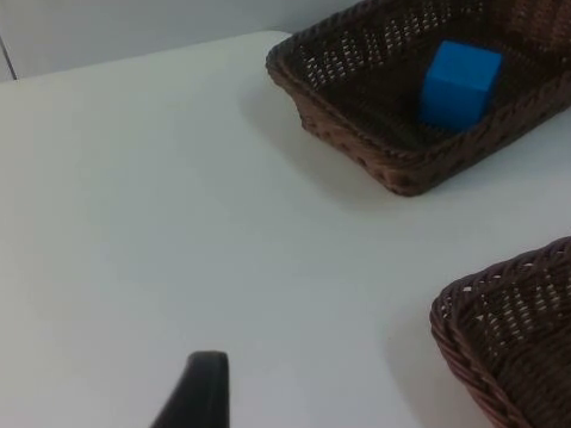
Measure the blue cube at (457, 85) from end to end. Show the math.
Actual size ≈ 7.3 cm
Edges: (443, 130), (471, 45)
Size in pixels = √((471 − 443)² + (130 − 45)²) = 89 px
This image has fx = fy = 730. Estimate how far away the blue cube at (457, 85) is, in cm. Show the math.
Depth = focal length × actual size / size in pixels = 730 × 7.3 / 89 = 59.9 cm
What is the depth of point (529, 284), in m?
0.47
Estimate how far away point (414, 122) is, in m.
0.64
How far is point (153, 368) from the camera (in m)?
0.51
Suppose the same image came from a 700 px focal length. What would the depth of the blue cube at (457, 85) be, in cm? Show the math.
Depth = focal length × actual size / size in pixels = 700 × 7.3 / 89 = 57.4 cm
